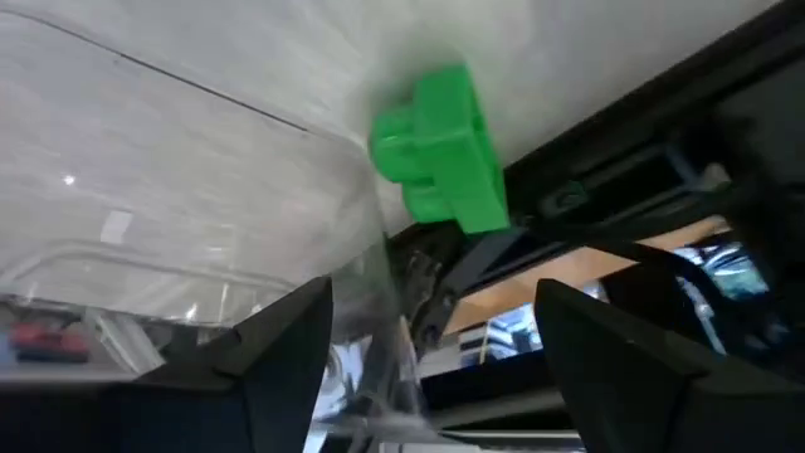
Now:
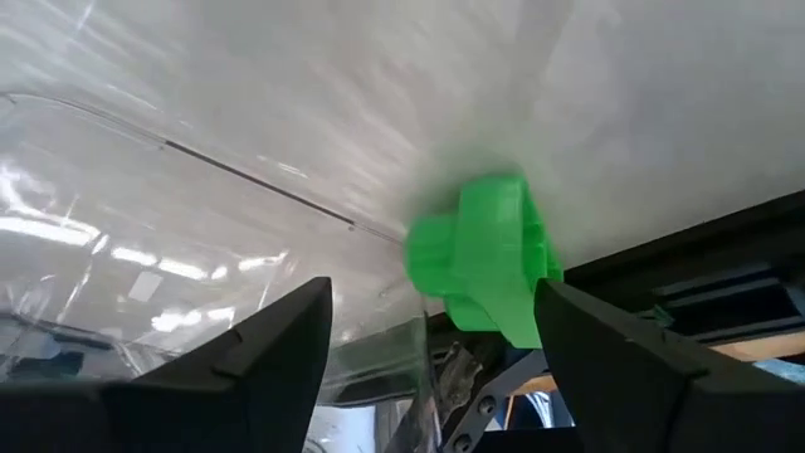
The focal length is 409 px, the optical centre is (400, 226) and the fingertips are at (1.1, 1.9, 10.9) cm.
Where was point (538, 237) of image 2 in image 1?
[482, 127]
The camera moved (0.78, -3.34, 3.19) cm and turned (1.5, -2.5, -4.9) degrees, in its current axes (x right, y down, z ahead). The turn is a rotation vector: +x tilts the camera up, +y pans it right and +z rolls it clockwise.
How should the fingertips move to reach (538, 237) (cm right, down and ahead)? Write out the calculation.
Same point in image 1: (482, 127)
Lens distortion: small
With the camera's turn undone = (482, 127) rotated by (-1.5, 2.5, 4.9) degrees = (508, 145)
Parallax in y = 145 - 237 = -92 px
Pixels from centre = 145 - 226 = -81 px
Depth = (focal length * move down - pixels from centre * move ahead) / parallax = (409 * (-3.34) - (-81) * 3.19) / (-92) = (-1366.06 - (-258.39)) / (-92) = -1107.67 / (-92) = 12.0 cm
Right of the camera = (x - centre x) * depth / focal length = (538 - 400) * 12.0 / 409 = 4.0 cm
Down from the camera = (y - centre y) * depth / focal length = (237 - 226) * 12.0 / 409 = 0.3 cm
Offset = (right, down, depth) - fingertips = (4.0, 0.3, 12.0) - (1.1, 1.9, 10.9) = (2.9, -1.6, 1.1) cm
Is that point where the fingertips would close? no
